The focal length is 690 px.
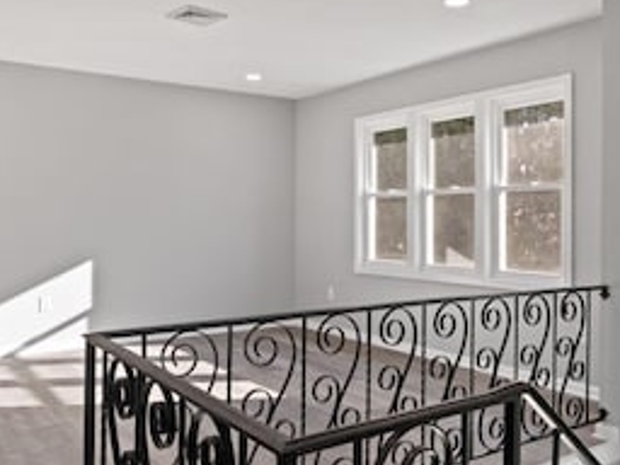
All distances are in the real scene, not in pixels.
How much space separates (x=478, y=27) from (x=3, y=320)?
468 cm

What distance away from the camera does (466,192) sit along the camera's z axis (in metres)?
5.73

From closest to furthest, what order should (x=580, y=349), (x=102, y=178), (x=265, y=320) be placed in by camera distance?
(x=265, y=320) < (x=580, y=349) < (x=102, y=178)

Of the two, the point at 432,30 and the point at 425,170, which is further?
the point at 425,170

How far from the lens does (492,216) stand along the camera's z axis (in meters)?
5.45

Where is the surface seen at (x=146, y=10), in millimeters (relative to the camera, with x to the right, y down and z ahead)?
(-1047, -1450, 4580)

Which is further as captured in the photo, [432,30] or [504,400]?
[432,30]

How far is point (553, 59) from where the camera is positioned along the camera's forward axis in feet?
16.0

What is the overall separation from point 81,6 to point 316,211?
3608mm

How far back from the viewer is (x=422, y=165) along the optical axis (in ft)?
20.2

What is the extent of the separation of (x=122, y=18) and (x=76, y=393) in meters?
2.66

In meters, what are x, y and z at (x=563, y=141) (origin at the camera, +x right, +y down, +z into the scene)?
(1.86, -0.66, 4.87)

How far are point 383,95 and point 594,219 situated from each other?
261 cm

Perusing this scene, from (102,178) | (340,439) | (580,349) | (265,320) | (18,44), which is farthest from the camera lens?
(102,178)

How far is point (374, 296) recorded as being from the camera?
22.1 ft

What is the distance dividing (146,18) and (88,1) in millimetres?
442

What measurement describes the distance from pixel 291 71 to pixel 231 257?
217 centimetres

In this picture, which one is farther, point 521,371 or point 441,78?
point 441,78

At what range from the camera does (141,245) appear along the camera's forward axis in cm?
693

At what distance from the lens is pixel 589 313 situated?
4.21 meters

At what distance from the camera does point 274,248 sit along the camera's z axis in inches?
305

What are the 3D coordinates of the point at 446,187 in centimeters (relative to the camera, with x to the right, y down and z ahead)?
(122, -40, 596)

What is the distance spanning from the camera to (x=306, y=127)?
770 cm
